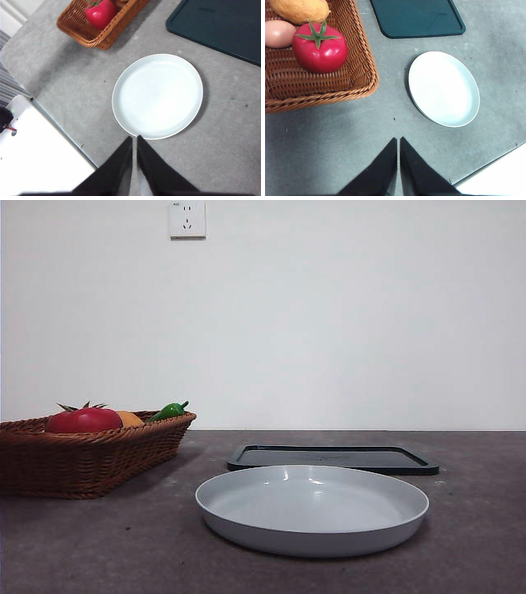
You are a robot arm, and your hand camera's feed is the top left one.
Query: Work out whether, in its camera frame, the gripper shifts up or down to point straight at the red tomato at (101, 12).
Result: up
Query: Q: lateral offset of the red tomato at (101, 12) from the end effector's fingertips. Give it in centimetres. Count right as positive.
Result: -8
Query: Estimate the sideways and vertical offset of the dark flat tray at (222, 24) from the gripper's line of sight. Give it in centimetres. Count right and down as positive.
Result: (+19, -7)
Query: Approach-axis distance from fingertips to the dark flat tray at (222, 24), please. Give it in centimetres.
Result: 31
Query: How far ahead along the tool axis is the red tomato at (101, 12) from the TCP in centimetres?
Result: 40
